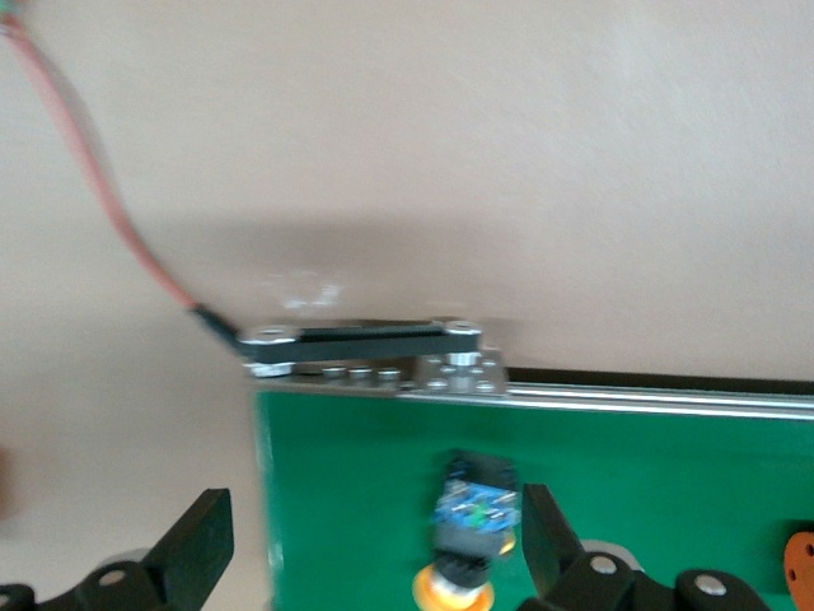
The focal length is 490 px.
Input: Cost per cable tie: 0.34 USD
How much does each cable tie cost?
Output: Each cable tie costs 0.34 USD.
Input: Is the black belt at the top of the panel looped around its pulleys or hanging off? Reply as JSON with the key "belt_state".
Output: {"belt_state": "looped around its pulleys"}
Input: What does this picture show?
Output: A green panel with a metal rail and a belt-driven mechanism along its top edge stands against a pale surface, with a red cable at the left and black gripper fingers at the bottom.
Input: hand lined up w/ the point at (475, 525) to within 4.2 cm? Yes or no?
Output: No.
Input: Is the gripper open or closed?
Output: It is open.
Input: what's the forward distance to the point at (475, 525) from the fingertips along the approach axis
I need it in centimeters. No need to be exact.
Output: Approximately 7 cm.
